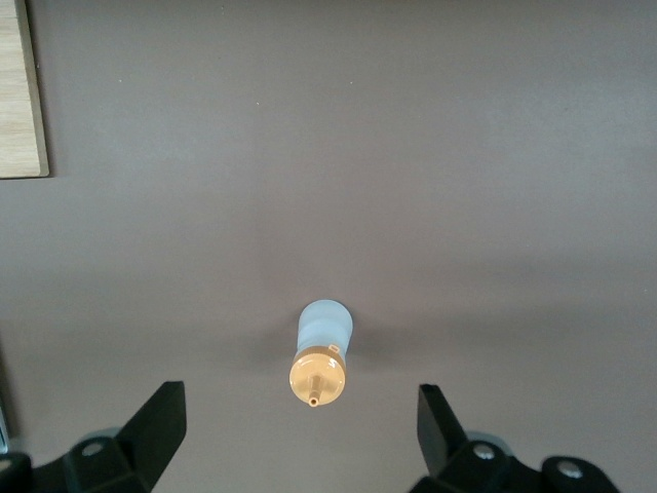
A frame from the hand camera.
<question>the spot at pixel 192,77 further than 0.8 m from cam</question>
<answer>no</answer>
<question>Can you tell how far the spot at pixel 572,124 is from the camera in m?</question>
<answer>about 0.480 m</answer>
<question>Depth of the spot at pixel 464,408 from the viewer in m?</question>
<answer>about 0.539 m</answer>
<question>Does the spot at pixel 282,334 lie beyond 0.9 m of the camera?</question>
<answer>no</answer>
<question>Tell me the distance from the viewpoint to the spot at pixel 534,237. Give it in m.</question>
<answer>about 0.502 m</answer>
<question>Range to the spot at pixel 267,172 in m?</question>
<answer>about 0.502 m</answer>
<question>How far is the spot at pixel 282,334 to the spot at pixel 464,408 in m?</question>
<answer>about 0.268 m</answer>
